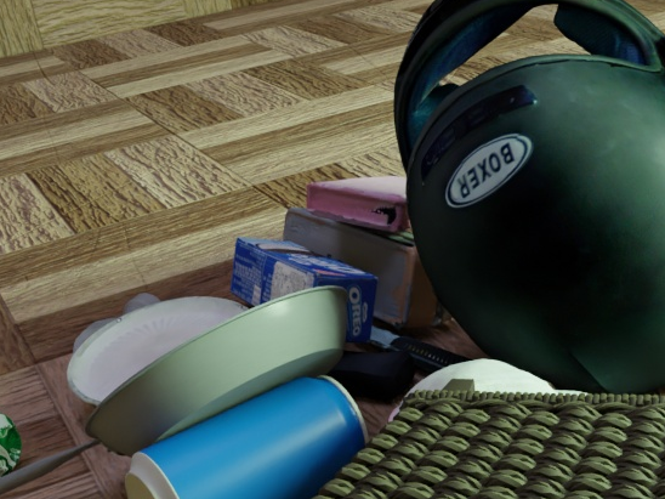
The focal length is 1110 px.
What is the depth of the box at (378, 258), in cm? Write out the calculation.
Endpoints: (298, 207), (437, 325)
Actual size ≈ 16.6 cm
Size in pixels = √((437 - 298)² + (325 - 207)²) = 182 px
Depth = focal length × actual size / size in pixels = 1110 × 16.6 / 182 = 101.2 cm
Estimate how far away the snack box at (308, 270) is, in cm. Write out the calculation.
Endpoints: (232, 260), (373, 311)
Actual size ≈ 12.9 cm
Size in pixels = √((373 - 232)² + (311 - 260)²) = 150 px
Depth = focal length × actual size / size in pixels = 1110 × 12.9 / 150 = 95.5 cm
